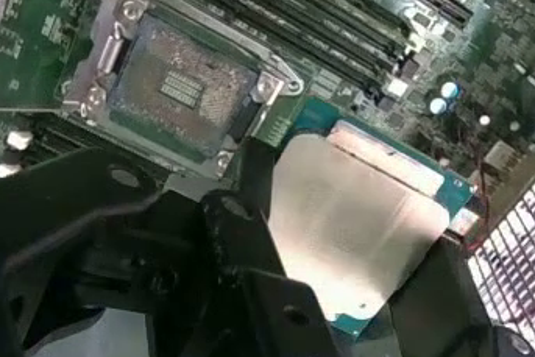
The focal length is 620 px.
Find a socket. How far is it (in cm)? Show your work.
Pixel: (172, 84)
Opposite edges: (117, 69), (256, 112)
Size in pixels = √((256 - 117)² + (112 - 69)²) = 145 px
Actual size ≈ 6.9 cm
Depth = focal length · actual size / size in pixels = 620 · 6.9 / 145 = 29.5 cm
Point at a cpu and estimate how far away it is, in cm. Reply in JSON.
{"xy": [354, 228], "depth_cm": 14.7}
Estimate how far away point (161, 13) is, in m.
0.28
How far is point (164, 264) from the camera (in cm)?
10.7
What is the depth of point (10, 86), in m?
0.30
